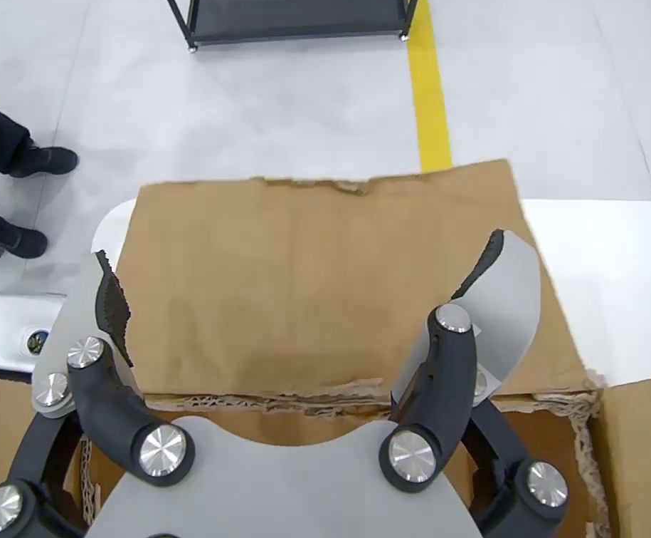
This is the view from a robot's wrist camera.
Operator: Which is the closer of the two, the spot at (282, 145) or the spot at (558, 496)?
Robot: spot at (558, 496)
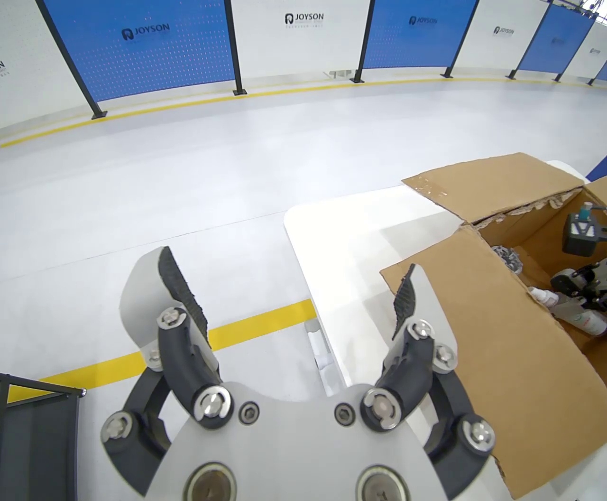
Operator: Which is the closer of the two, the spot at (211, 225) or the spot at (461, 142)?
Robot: spot at (211, 225)
